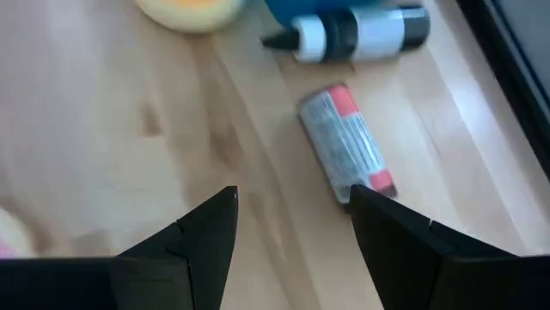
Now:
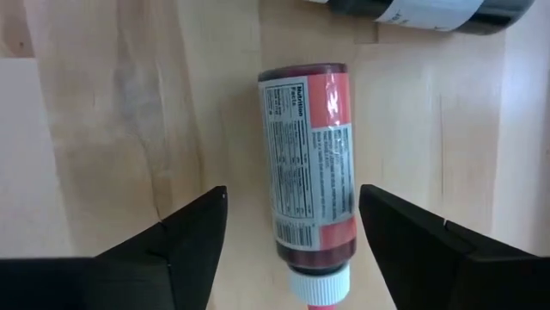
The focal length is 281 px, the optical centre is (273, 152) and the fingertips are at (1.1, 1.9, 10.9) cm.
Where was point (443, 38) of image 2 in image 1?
[393, 62]
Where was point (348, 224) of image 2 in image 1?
[386, 172]
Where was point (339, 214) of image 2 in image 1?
[377, 166]
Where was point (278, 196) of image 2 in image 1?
[334, 169]
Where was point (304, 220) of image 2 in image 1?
[357, 174]
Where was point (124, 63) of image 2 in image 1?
[213, 124]
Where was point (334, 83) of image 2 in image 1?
[345, 90]
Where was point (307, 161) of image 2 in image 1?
[346, 138]
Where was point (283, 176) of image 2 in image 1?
[333, 152]
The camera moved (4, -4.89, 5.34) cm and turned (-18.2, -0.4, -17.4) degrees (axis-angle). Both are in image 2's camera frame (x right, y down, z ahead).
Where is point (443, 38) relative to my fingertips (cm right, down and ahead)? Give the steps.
Same point in image 1: (393, 62)
Lens distortion: small
Without the rotation = (393, 62) rotated by (18.2, 0.4, 17.4) degrees = (453, 0)
Parallax in y = 0 - 38 = -38 px
Pixels from centre = 0 - 152 = -152 px
Depth = (focal length * move down - pixels from centre * move ahead) / parallax = (281 * (-4.89) - (-152) * 5.34) / (-38) = (-1374.09 - (-811.68)) / (-38) = -562.41 / (-38) = 14.8 cm
Right of the camera ≈ 9.2 cm
Down from the camera ≈ -6.1 cm
From the fingertips = (right, down, depth) - fingertips = (9.2, -6.1, 14.8) - (1.1, 1.9, 10.9) = (8.1, -8.0, 3.9) cm
Would closing now pinch that exact spot? no
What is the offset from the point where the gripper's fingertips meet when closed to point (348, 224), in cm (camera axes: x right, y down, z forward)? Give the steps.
Same point in image 1: (386, 172)
Lens distortion: small
Without the rotation = (386, 172) rotated by (18.2, 0.4, 17.4) degrees = (392, 117)
Parallax in y = 117 - 224 = -107 px
Pixels from centre = 117 - 152 = -35 px
Depth = (focal length * move down - pixels from centre * move ahead) / parallax = (281 * (-4.89) - (-35) * 5.34) / (-107) = (-1374.09 - (-186.9)) / (-107) = -1187.19 / (-107) = 11.1 cm
Right of the camera = (x - centre x) * depth / focal length = (348 - 273) * 11.1 / 281 = 3.0 cm
Down from the camera = (y - centre y) * depth / focal length = (224 - 152) * 11.1 / 281 = 2.8 cm
From the fingertips = (right, down, depth) - fingertips = (3.0, 2.8, 11.1) - (1.1, 1.9, 10.9) = (1.9, 0.9, 0.2) cm
Would closing now pinch that exact spot? yes
